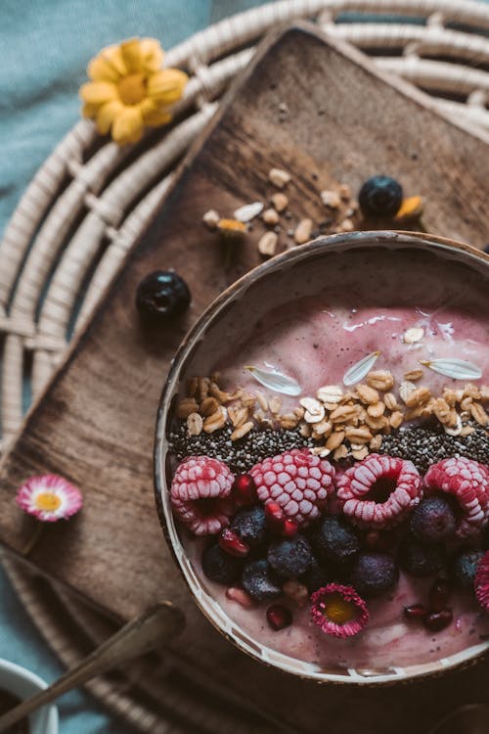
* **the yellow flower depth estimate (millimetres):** 434
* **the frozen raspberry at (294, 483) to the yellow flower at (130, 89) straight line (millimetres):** 138
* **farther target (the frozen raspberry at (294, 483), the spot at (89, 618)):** spot at (89, 618)
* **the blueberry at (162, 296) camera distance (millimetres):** 406
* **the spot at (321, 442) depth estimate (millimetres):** 385
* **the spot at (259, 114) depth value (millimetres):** 420
